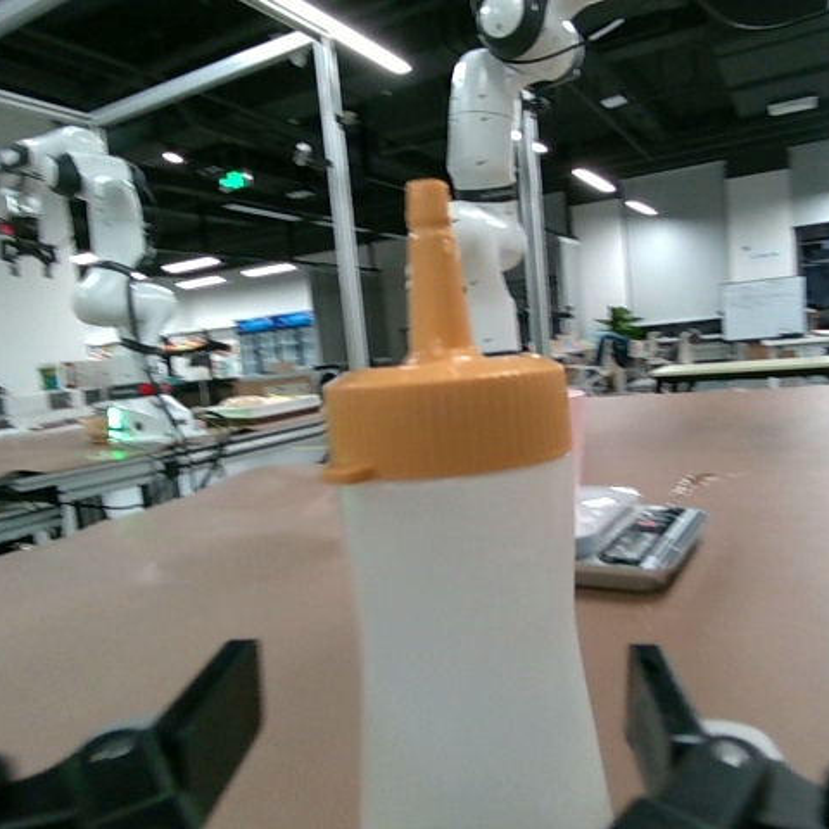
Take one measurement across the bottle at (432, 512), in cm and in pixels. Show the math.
True span ≈ 4.5 cm
Endpoints: (344, 521), (572, 498)
Span in pixels = √((572 − 344)² + (521 − 498)²) = 229 px
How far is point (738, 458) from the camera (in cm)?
80.8
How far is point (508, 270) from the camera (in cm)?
118.7
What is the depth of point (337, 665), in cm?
35.6
